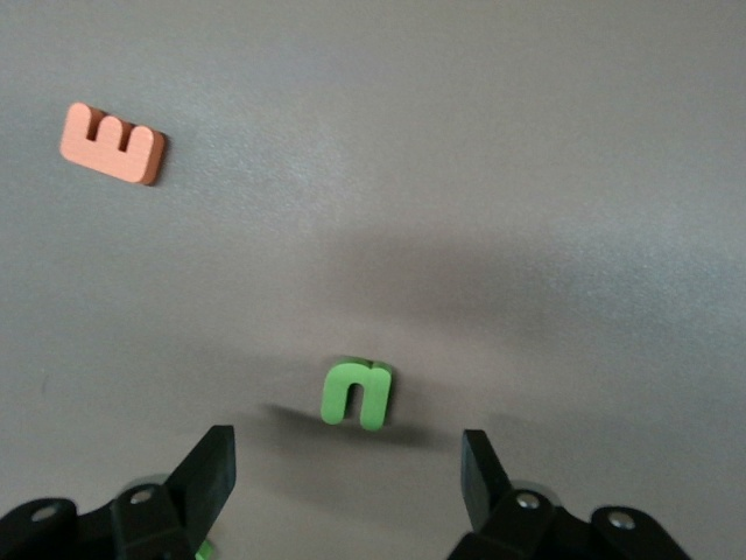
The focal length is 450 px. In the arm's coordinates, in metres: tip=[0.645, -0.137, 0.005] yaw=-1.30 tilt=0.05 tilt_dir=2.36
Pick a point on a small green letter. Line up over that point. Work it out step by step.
Small green letter: pixel (375, 397)
Where the gripper would land: (350, 443)
Offset right in the image ≈ 0.010 m
Offset up in the image ≈ 0.022 m
Image right, in the arm's axes = (cos(yaw), sin(yaw)) = (cos(-1.30), sin(-1.30)) = (0.267, -0.964)
Image up, in the arm's axes = (-sin(yaw), cos(yaw)) = (0.964, 0.267)
Move = offset right × image right + offset up × image up = 0.010 × (0.267, -0.964) + 0.022 × (0.964, 0.267) = (0.024, -0.004) m
New position = tip + move = (0.645, -0.137) + (0.024, -0.004) = (0.669, -0.141) m
Distance to move = √(0.024² + (-0.004)²) = 0.024 m
Lined up before moving (within 0.02 m)? 0.024 ≥ 0.02, so no
